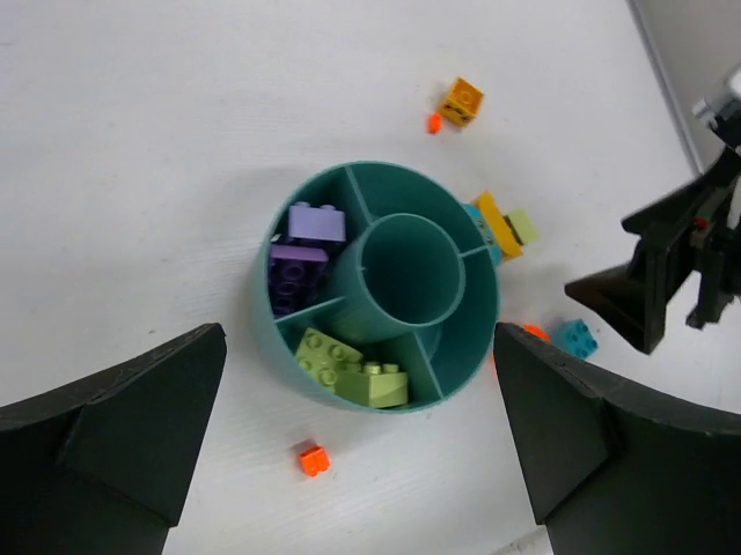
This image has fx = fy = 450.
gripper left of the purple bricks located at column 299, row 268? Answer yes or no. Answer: No
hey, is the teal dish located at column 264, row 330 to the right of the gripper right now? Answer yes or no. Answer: No
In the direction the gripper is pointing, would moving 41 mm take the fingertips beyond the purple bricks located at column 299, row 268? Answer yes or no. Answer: No
